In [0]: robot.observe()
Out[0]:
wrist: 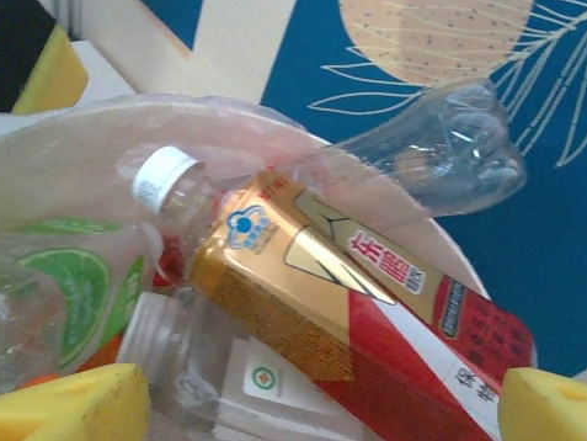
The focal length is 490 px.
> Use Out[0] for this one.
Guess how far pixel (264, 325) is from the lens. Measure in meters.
0.195m
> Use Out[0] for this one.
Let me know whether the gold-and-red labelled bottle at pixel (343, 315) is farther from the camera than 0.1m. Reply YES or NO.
YES
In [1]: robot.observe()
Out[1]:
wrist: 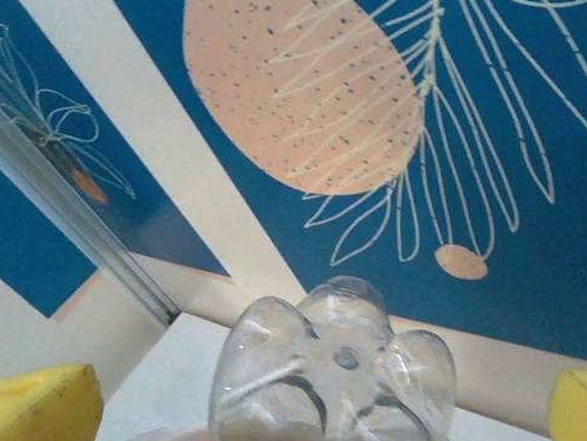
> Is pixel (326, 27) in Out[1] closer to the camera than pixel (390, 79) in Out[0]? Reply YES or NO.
YES
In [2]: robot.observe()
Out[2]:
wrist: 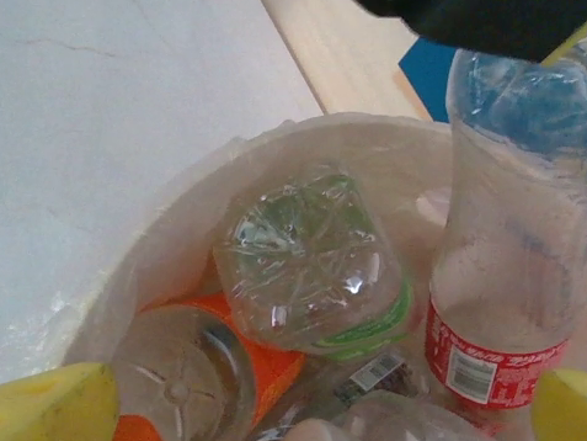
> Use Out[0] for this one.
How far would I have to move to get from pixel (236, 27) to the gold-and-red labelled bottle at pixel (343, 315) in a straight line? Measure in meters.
0.438m
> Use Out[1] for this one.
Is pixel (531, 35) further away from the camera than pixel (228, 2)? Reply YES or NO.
NO
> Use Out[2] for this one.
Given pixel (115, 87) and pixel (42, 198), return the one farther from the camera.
pixel (115, 87)
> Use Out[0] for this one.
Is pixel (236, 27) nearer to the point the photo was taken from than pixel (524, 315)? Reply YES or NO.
NO
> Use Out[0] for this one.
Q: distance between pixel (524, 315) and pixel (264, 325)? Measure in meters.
0.315m
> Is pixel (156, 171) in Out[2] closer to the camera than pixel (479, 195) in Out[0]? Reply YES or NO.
NO
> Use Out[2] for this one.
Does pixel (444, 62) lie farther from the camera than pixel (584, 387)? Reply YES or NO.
YES
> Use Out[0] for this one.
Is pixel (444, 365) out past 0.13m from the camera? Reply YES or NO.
YES
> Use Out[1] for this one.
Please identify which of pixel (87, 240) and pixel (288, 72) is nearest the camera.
pixel (288, 72)
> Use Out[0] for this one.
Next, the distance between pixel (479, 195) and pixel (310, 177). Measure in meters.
0.096m
